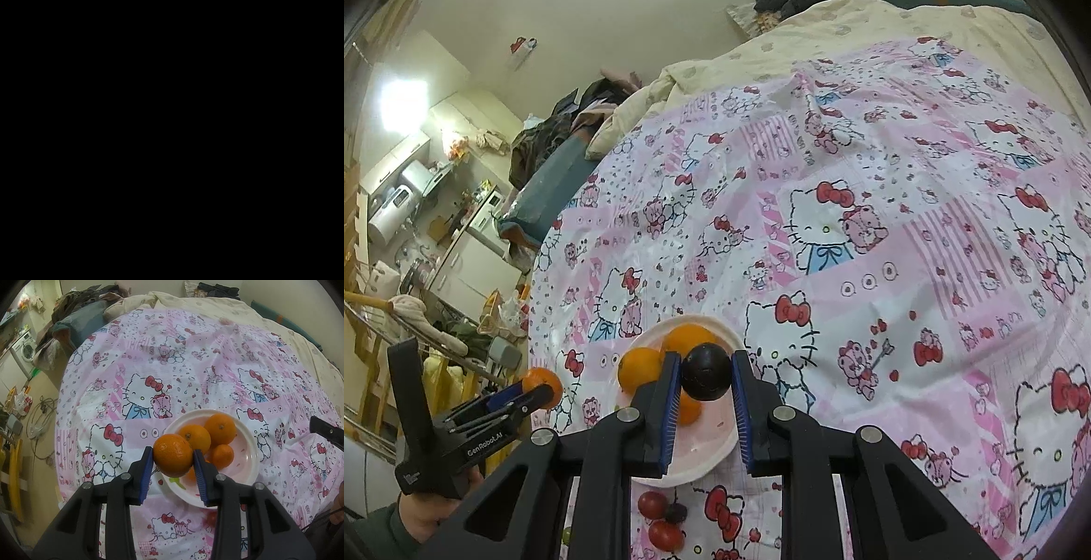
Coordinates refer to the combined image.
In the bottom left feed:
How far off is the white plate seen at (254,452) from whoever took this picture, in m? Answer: About 0.226 m from the camera.
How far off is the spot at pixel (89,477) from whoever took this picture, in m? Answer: About 0.188 m from the camera.
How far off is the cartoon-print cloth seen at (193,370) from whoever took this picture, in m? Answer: About 0.341 m from the camera.
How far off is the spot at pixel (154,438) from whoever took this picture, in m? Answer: About 0.247 m from the camera.
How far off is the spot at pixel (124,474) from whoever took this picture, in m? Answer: About 0.078 m from the camera.
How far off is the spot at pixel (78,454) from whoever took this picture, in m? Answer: About 0.216 m from the camera.
